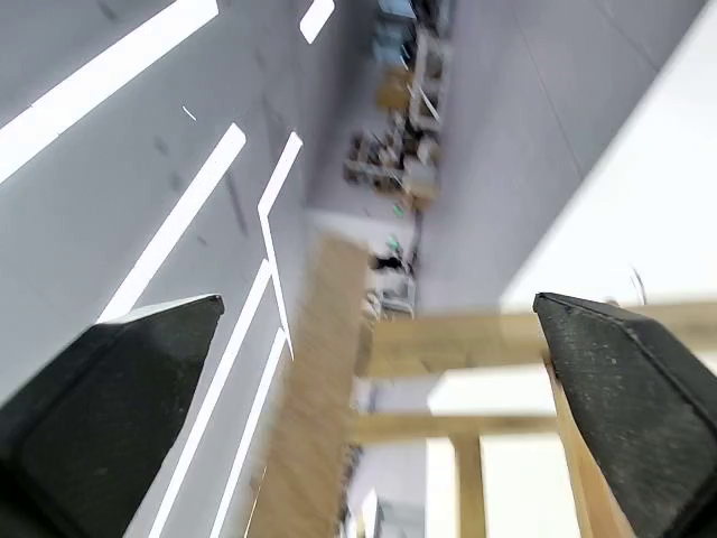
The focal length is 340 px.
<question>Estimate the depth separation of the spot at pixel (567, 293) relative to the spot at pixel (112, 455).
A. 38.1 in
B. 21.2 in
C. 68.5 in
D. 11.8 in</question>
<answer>D</answer>
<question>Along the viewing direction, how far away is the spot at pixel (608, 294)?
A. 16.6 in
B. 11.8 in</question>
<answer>B</answer>
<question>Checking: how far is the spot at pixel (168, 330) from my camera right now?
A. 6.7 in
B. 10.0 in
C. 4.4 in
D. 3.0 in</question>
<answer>D</answer>
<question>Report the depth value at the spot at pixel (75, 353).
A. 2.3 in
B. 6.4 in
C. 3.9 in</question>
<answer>A</answer>
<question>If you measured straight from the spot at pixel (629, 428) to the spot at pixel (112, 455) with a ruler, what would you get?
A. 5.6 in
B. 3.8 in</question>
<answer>B</answer>
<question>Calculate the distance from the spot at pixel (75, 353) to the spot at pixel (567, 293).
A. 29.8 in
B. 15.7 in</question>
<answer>B</answer>
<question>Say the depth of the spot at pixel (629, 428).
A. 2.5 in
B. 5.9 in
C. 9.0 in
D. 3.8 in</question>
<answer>A</answer>
